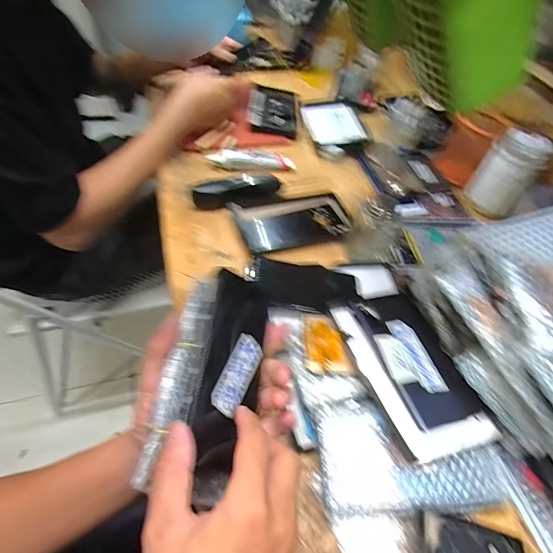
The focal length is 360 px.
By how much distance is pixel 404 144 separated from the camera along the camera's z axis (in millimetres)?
651

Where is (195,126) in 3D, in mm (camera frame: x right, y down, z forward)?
(-142, -264, 629)

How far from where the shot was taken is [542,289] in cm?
29.4

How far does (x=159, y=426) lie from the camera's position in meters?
0.253

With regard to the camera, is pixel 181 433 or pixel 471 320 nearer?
pixel 181 433

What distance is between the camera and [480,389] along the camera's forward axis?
12.72 inches

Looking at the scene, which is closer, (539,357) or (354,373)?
(539,357)

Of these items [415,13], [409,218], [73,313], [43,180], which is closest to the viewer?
[415,13]

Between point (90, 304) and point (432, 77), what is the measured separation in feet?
2.332

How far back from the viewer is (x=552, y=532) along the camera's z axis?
0.311 m

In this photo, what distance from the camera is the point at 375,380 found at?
354 millimetres

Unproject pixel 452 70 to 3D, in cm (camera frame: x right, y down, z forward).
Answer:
(12.3, -14.4, 25.0)

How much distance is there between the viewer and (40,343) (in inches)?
40.32

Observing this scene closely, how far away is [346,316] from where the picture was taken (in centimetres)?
41.3

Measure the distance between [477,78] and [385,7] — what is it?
0.100m

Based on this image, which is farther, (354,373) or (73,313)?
(73,313)

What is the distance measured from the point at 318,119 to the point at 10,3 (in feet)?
1.620

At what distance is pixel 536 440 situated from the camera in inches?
11.85

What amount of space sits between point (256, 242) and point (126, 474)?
295 millimetres

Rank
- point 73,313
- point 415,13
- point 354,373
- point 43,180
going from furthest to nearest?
point 73,313, point 43,180, point 354,373, point 415,13

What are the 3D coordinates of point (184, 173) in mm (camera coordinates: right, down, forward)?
(-148, -164, 573)

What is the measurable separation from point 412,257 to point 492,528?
12.06 inches

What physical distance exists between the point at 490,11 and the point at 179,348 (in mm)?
304
